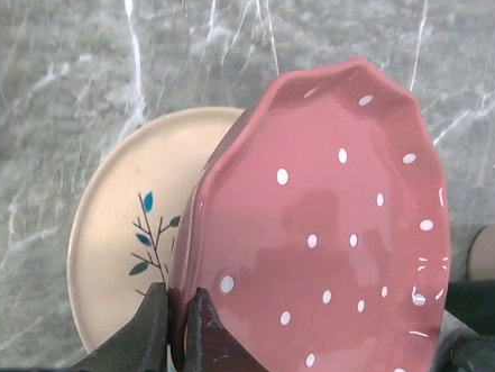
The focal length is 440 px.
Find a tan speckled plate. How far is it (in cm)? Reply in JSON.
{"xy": [136, 193], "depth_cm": 27.7}
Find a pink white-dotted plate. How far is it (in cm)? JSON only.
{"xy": [313, 235], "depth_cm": 18.7}
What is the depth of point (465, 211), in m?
0.414
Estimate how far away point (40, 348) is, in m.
0.253
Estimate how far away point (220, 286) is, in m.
0.162
